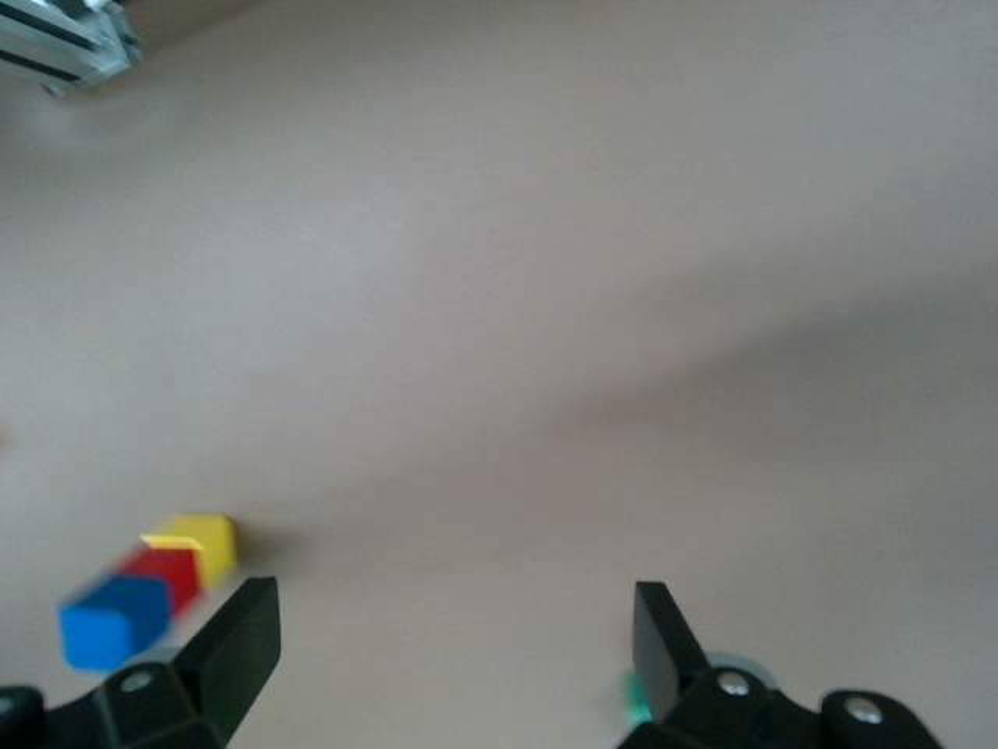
Question: Depth reading at the blue block near 116,617?
Answer: 425 mm.

Question: how much further does the gripper need to advance to be level with the red block near 172,565
Answer: 316 mm.

Question: Sideways move to line up with the blue block near 116,617, please.
Answer: Left: 262 mm.

Question: In the wrist camera's image, what's the vertical gap between the blue block near 116,617 and the gripper's pointing direction?
Answer: Down: 140 mm.

